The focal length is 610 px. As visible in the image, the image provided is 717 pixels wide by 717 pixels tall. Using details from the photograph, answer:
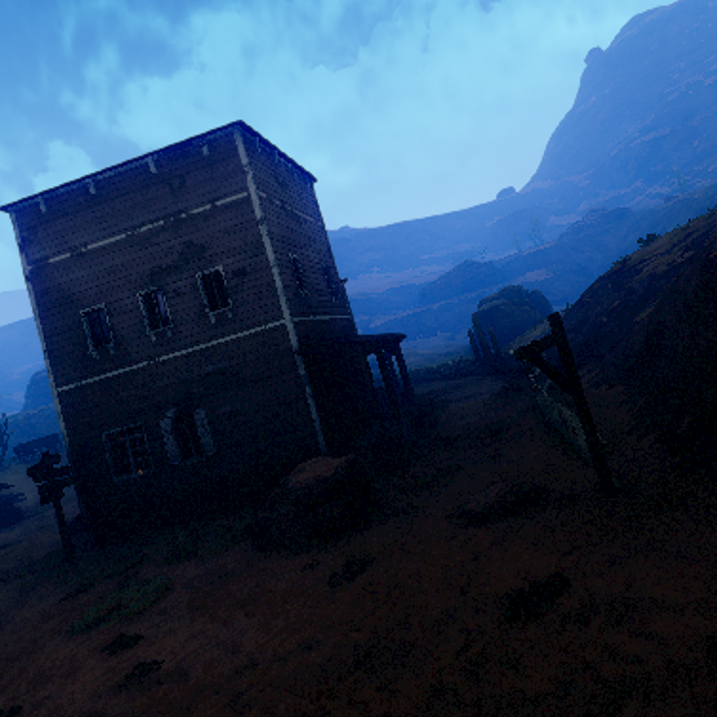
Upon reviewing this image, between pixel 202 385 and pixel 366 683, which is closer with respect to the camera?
pixel 366 683

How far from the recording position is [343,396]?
21.3 metres

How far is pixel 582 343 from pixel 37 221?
22.4 m

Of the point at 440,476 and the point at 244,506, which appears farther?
the point at 244,506

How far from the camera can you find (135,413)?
19.2 m

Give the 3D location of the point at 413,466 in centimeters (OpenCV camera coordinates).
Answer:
(155, 292, 1737)

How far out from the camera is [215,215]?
18.2 metres

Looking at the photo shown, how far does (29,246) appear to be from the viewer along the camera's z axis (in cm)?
1952

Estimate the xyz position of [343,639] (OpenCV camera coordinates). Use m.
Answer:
(-0.18, 3.65, 8.57)

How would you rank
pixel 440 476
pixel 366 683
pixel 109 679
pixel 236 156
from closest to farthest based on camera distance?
pixel 366 683, pixel 109 679, pixel 440 476, pixel 236 156

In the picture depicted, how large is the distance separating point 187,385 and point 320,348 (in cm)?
431

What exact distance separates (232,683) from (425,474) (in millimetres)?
8513

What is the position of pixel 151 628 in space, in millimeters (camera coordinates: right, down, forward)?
(-3541, 4555, 11281)

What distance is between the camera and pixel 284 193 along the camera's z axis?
20964mm

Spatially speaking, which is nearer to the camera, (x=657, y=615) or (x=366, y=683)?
(x=657, y=615)

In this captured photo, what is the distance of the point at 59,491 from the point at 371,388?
31.8 ft

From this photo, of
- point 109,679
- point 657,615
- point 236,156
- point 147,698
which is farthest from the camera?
point 236,156

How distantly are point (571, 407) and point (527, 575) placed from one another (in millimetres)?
10223

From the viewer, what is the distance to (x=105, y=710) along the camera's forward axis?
8.81 m

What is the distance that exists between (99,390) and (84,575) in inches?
222

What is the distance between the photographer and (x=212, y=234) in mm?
18243

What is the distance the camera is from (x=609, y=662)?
634 centimetres

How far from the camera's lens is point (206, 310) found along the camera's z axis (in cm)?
1842
